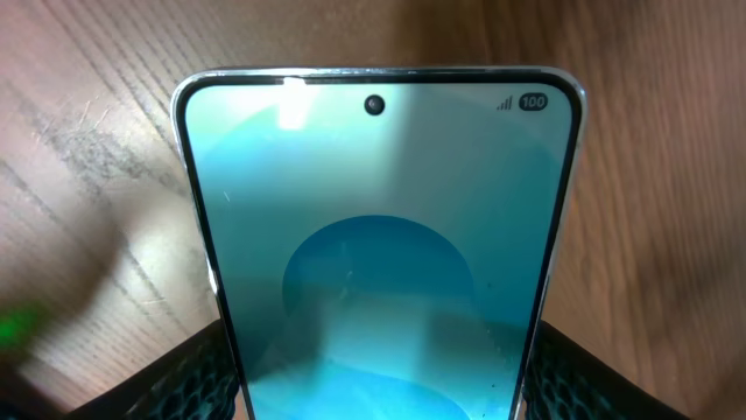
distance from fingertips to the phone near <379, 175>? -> Approx. 47 mm.
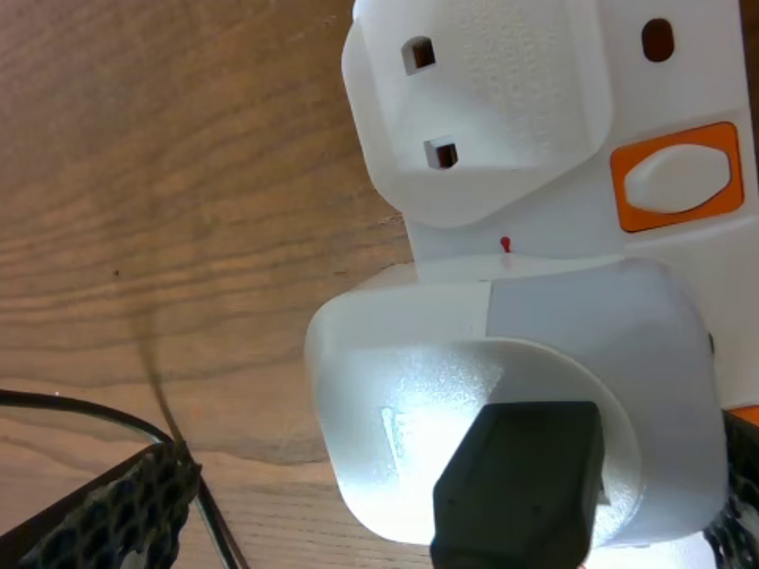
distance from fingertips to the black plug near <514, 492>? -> Approx. 45 mm.
